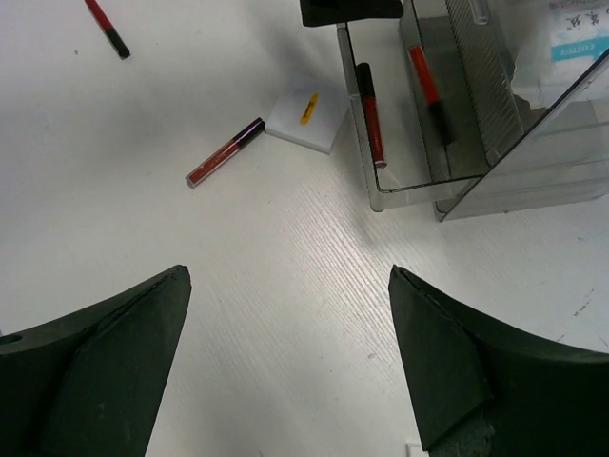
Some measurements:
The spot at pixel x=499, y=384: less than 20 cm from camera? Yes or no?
yes
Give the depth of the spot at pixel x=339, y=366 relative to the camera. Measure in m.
About 0.341 m.
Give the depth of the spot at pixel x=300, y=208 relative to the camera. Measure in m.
Looks like 0.384 m.
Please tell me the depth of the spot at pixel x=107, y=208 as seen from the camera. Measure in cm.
39.6 cm.
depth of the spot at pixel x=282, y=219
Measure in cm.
About 38.2 cm from the camera.
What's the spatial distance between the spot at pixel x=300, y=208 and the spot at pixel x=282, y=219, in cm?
Straight line: 2.1 cm.
